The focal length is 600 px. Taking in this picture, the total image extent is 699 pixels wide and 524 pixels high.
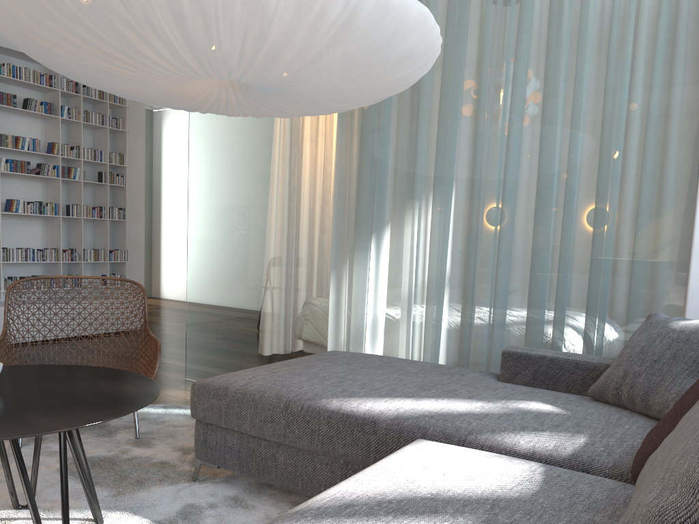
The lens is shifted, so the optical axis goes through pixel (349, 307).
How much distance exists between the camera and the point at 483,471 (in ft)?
4.65

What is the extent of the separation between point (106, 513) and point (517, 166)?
2175 millimetres

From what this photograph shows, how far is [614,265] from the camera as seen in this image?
2.53 metres

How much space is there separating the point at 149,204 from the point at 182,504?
7609 mm

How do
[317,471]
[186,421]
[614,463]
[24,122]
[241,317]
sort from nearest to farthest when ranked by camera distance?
[614,463], [317,471], [186,421], [241,317], [24,122]

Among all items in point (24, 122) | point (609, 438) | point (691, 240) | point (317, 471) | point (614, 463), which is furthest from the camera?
point (24, 122)

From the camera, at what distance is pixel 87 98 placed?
5428 mm

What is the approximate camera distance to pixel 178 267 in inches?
347

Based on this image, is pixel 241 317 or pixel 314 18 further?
pixel 241 317

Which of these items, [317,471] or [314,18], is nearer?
[314,18]

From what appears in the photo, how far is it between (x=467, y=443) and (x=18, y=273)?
4.81 meters

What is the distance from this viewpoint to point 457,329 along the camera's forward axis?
2.93 m

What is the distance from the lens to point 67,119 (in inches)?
207

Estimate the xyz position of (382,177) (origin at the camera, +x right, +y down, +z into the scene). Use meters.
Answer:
(0.17, -0.67, 3.10)

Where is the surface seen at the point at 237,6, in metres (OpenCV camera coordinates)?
(-0.27, -0.74, 1.49)

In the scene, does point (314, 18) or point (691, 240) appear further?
point (691, 240)

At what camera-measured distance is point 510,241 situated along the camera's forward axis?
9.05 feet

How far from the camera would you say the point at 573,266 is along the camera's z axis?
8.58ft

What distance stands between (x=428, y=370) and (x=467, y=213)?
0.83m

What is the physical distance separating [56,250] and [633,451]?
199 inches

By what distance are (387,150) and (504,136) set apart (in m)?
0.61

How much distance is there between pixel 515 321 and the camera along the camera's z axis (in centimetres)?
277

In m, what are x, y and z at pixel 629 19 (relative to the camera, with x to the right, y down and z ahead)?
(1.13, -1.16, 2.43)
